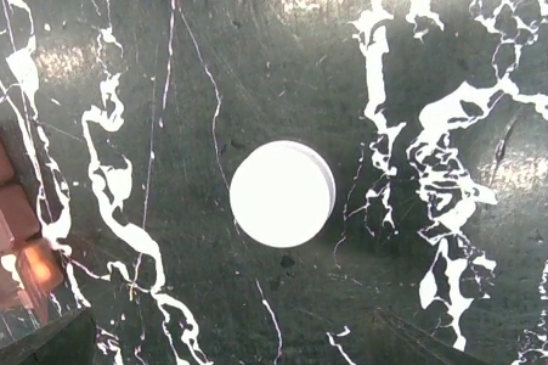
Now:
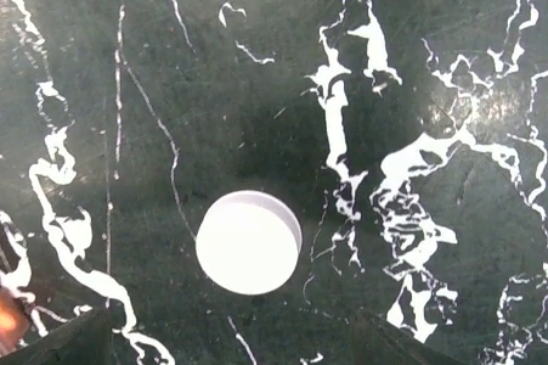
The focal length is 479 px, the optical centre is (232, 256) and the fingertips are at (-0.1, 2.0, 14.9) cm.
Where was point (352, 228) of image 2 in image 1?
[388, 184]
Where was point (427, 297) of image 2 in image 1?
[463, 266]
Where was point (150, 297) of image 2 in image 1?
[180, 254]
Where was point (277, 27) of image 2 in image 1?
out of view
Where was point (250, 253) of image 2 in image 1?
[283, 201]
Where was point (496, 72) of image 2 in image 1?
[541, 16]
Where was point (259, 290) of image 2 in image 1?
[288, 243]
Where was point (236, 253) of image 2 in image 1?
[268, 201]
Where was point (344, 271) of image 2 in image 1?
[377, 233]
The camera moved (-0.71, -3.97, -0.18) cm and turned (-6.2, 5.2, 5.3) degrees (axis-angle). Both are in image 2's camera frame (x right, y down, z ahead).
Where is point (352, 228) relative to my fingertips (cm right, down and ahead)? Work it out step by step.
In image 1: (388, 184)
Lens distortion: small
Without the rotation = (388, 184) rotated by (6.2, -5.2, -5.3) degrees = (335, 120)
Parallax in y = 120 - 228 = -108 px
Pixels from centre = 120 - 256 = -136 px
Depth = (focal length · move down - pixels from centre · move ahead) / parallax = (479 · (-3.97) - (-136) · (-0.18)) / (-108) = (-1901.63 - 24.48) / (-108) = -1926.11 / (-108) = 17.8 cm
Right of the camera = (x - centre x) · depth / focal length = (352 - 232) · 17.8 / 479 = 4.5 cm
Down from the camera = (y - centre y) · depth / focal length = (228 - 256) · 17.8 / 479 = -1.0 cm
From the fingertips = (right, down, depth) - fingertips = (4.5, -1.0, 17.8) - (-0.1, 2.0, 14.9) = (4.6, -3.0, 2.9) cm
If I closed now, would that point be between the fingertips? no
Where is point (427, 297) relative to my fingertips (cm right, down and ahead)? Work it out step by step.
In image 1: (463, 266)
Lens distortion: small
Without the rotation = (463, 266) rotated by (6.2, -5.2, -5.3) degrees = (410, 196)
Parallax in y = 196 - 297 = -101 px
Pixels from centre = 196 - 256 = -60 px
Depth = (focal length · move down - pixels from centre · move ahead) / parallax = (479 · (-3.97) - (-60) · (-0.18)) / (-101) = (-1901.63 - 10.8) / (-101) = -1912.43 / (-101) = 18.9 cm
Right of the camera = (x - centre x) · depth / focal length = (427 - 232) · 18.9 / 479 = 7.7 cm
Down from the camera = (y - centre y) · depth / focal length = (297 - 256) · 18.9 / 479 = 1.6 cm
From the fingertips = (right, down, depth) - fingertips = (7.7, 1.6, 18.9) - (-0.1, 2.0, 14.9) = (7.8, -0.4, 4.0) cm
If I closed now, would that point be between the fingertips? no
